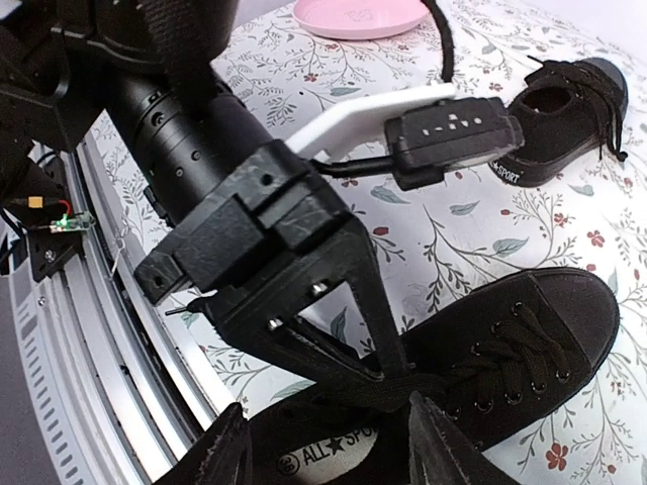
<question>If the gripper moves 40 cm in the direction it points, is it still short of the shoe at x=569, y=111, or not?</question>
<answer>No.</answer>
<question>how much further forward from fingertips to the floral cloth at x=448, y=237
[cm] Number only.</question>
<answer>15</answer>
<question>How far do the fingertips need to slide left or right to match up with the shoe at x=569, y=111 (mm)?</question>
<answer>right: 203</answer>
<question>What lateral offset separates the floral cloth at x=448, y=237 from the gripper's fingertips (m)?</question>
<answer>right: 0.09</answer>
